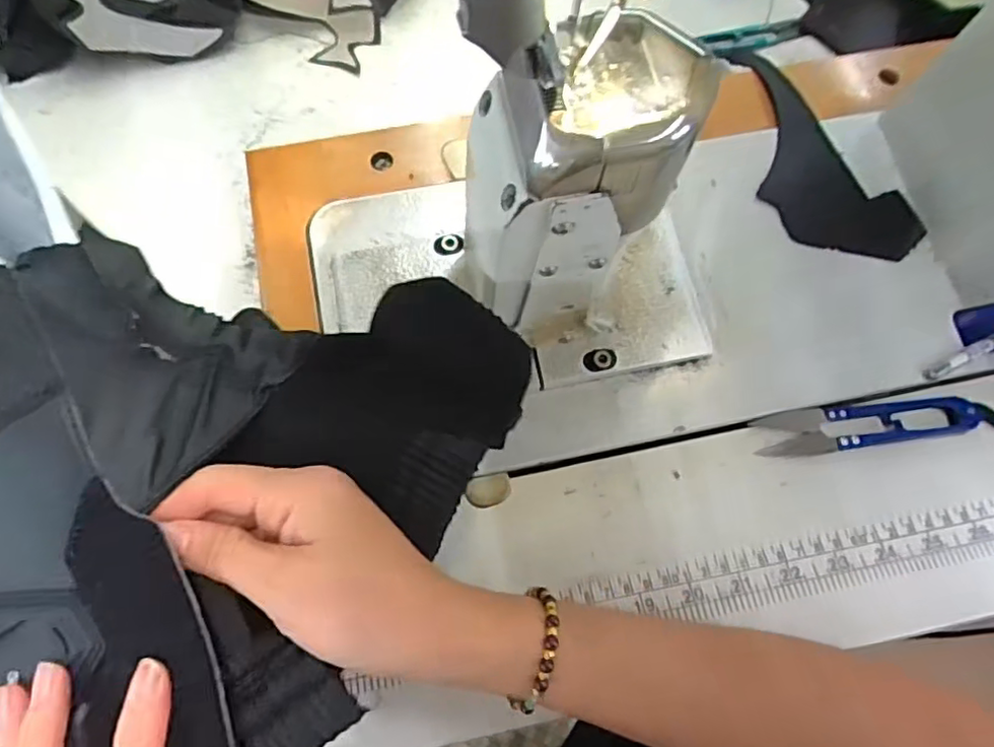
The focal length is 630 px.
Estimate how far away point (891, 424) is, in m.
0.33
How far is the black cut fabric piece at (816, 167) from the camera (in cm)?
38.7
